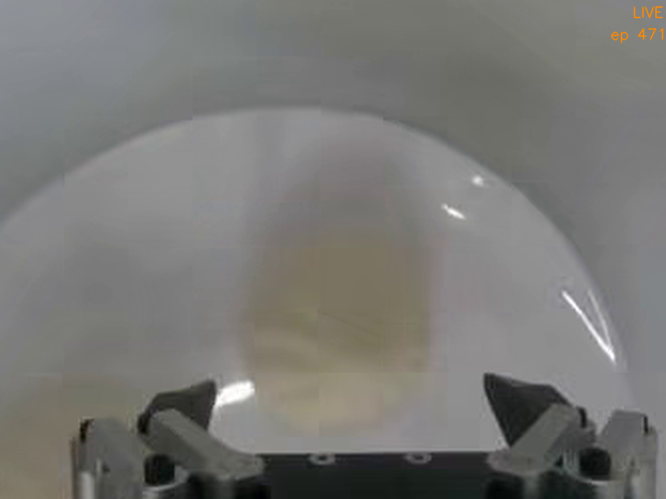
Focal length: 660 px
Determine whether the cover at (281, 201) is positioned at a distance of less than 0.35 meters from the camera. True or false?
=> true
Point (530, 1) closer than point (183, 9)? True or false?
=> false
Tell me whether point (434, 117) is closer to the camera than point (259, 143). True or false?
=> false
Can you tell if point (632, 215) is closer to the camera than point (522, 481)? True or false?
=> false
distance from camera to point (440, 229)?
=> ~0.279 meters
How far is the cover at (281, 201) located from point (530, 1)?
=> ~0.155 meters
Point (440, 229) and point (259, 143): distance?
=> ~0.085 meters
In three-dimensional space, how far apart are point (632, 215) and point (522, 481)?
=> ~0.216 meters
